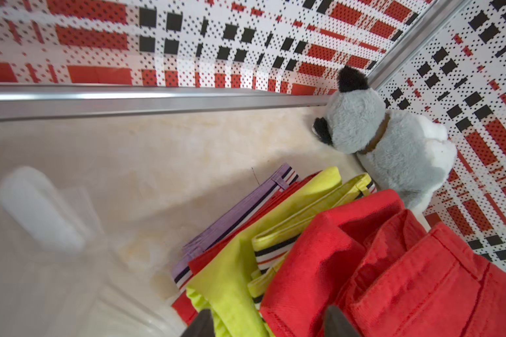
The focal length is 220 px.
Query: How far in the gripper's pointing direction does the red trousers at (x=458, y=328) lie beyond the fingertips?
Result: 4.1 centimeters.
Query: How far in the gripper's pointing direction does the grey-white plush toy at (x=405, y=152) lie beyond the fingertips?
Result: 28.9 centimeters.
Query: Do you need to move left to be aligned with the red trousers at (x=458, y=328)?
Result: No.
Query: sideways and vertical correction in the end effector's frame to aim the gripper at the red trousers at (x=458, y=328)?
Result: Right: 14.3 centimeters, down: 7.0 centimeters.
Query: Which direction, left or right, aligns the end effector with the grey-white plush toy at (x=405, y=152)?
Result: Right.
